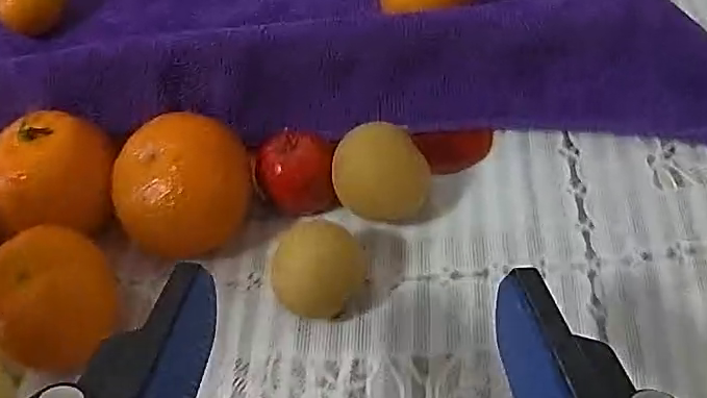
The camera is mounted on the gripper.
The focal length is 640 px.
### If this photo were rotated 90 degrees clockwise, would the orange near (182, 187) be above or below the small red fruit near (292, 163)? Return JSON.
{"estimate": "above"}

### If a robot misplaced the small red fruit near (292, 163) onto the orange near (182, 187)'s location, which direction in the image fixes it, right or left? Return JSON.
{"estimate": "right"}

